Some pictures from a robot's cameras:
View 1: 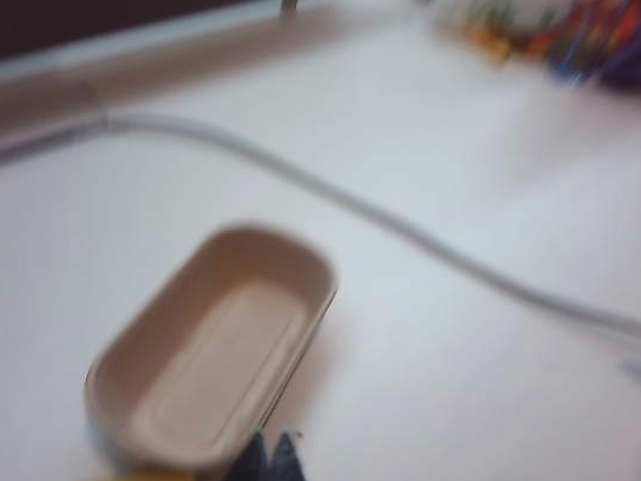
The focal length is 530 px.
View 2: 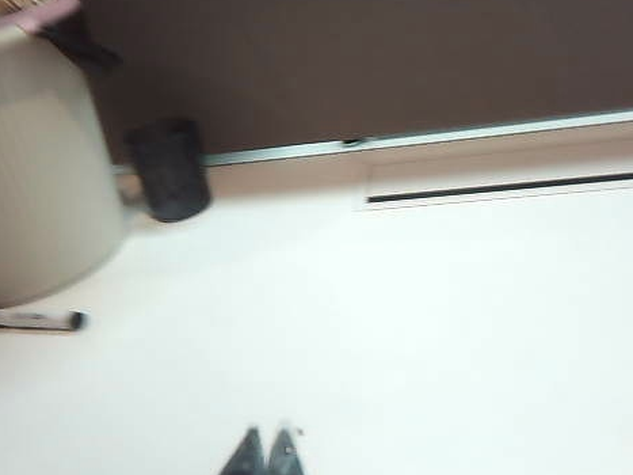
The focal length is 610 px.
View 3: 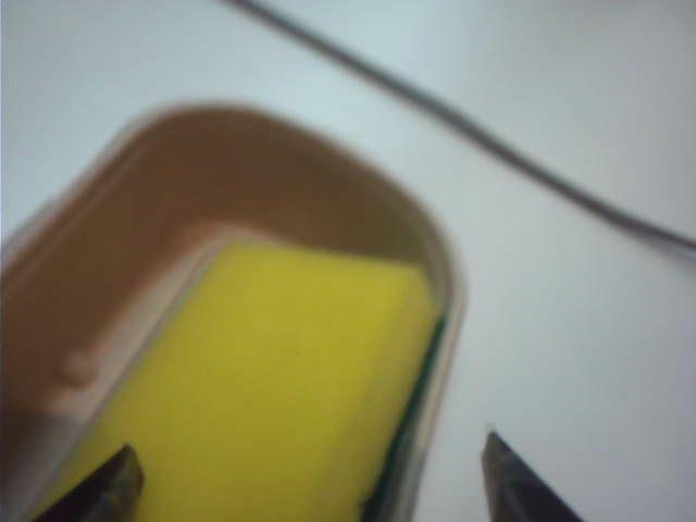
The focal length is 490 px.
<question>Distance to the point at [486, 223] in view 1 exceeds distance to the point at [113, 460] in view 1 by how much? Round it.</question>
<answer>18 centimeters</answer>
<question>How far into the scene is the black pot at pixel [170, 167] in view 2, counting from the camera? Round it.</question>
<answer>67 centimeters</answer>
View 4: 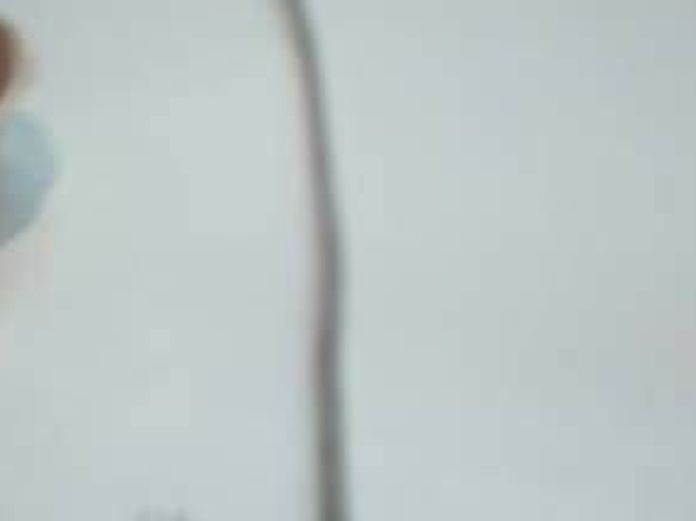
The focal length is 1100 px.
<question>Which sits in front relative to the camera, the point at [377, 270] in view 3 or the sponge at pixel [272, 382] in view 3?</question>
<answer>the sponge at pixel [272, 382] in view 3</answer>
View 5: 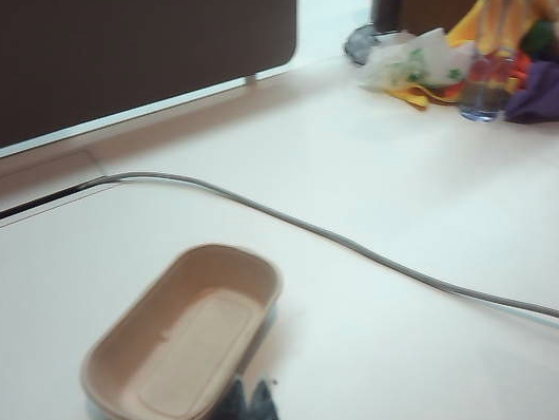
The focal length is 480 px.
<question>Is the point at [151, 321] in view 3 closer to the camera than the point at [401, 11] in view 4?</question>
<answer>yes</answer>
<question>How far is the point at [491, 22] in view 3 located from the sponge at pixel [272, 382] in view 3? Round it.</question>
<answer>31 centimeters</answer>
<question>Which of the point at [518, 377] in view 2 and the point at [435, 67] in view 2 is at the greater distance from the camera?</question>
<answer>the point at [435, 67] in view 2</answer>
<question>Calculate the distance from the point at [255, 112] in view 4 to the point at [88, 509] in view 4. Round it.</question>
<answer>21 centimeters</answer>
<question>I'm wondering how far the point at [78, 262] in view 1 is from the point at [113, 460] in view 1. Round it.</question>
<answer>17 centimeters</answer>
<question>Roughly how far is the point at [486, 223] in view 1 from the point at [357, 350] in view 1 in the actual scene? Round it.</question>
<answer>20 centimeters</answer>
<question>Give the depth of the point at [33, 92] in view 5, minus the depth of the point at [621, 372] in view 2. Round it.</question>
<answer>24 centimeters</answer>
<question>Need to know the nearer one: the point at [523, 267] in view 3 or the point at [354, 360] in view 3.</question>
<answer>the point at [354, 360] in view 3</answer>
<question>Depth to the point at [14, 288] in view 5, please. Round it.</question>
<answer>50 centimeters</answer>
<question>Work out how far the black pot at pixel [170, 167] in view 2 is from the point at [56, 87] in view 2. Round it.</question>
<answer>15 centimeters</answer>
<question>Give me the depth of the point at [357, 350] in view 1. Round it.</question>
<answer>41 centimeters</answer>
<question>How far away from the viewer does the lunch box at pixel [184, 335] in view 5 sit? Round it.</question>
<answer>45 centimeters</answer>
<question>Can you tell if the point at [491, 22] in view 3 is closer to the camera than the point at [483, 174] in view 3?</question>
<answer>no</answer>
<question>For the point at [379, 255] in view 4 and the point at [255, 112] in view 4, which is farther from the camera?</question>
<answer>the point at [255, 112] in view 4</answer>
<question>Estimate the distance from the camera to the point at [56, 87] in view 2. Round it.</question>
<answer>56 centimeters</answer>
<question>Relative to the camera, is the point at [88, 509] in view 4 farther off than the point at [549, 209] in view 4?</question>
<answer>no</answer>
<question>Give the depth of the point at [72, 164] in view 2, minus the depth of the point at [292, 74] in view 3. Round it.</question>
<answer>35 centimeters</answer>
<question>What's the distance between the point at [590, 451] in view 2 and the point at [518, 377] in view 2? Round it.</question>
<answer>7 centimeters</answer>
